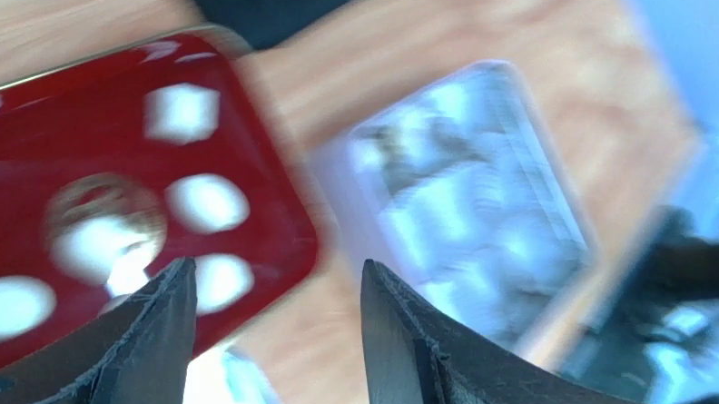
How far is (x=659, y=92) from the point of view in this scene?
785mm

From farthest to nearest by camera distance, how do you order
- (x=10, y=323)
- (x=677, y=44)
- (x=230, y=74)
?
1. (x=677, y=44)
2. (x=230, y=74)
3. (x=10, y=323)

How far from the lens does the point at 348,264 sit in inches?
15.30

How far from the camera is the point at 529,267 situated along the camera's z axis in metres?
0.469

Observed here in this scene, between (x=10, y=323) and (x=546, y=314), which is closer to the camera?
(x=10, y=323)

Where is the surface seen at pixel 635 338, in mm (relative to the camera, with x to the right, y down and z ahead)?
(258, 129, 595)

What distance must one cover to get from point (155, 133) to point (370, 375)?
0.238m

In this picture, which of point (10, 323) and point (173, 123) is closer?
point (10, 323)

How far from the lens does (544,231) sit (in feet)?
1.601

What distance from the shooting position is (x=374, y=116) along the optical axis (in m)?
0.436

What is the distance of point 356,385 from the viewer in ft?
1.247

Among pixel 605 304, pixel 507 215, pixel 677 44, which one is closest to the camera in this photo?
pixel 507 215

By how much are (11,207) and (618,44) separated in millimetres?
694

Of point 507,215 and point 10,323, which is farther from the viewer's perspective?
point 507,215

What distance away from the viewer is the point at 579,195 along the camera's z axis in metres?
0.605

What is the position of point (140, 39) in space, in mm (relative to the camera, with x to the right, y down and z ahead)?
(-129, -96, 333)

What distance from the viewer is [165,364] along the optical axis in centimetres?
10.3

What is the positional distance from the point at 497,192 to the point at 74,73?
31.0 cm

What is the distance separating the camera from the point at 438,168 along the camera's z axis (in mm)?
432

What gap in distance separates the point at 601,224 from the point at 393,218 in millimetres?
309

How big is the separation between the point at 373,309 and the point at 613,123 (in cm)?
62.8

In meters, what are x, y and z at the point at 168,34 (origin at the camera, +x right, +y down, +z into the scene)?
(-0.110, -0.097, 0.327)

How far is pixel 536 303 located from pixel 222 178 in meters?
0.255
